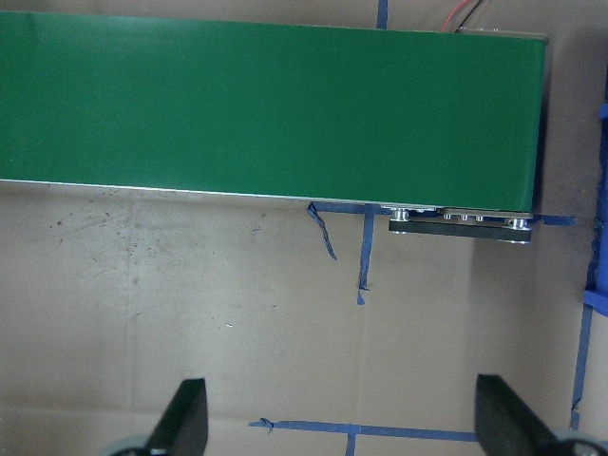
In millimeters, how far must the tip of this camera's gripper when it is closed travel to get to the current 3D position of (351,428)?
362

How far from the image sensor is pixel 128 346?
48.0cm

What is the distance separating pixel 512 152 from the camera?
388 mm

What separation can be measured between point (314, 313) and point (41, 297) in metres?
0.299

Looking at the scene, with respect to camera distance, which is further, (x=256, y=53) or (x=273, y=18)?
(x=273, y=18)

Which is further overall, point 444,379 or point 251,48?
point 444,379

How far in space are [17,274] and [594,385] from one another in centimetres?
63.8

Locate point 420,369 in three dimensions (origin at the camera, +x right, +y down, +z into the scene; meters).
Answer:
(0.120, 0.156, 0.475)

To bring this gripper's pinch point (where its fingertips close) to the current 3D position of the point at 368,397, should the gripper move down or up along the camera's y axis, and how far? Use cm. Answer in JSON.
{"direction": "down", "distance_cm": 12.8}

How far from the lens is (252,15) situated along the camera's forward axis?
452mm

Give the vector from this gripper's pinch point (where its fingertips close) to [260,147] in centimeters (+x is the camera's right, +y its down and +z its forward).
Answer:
(-5.4, -12.9, 23.1)

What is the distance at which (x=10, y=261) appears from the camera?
0.476 meters

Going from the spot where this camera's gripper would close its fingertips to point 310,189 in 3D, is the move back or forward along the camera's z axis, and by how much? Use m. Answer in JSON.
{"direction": "forward", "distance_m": 0.232}

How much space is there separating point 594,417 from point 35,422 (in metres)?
0.617

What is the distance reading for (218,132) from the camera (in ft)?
1.283

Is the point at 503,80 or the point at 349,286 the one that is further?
the point at 349,286

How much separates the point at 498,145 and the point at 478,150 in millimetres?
18

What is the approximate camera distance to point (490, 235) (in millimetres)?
396

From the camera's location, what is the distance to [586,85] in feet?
1.475

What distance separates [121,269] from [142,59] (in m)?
0.220

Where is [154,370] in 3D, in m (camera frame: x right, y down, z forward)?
(-0.171, 0.160, 0.481)

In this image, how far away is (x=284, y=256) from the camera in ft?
1.541

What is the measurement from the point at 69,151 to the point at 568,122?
488 millimetres

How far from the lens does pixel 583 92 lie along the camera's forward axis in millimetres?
450

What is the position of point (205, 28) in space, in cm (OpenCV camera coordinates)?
(-9.1, -17.3, 38.5)
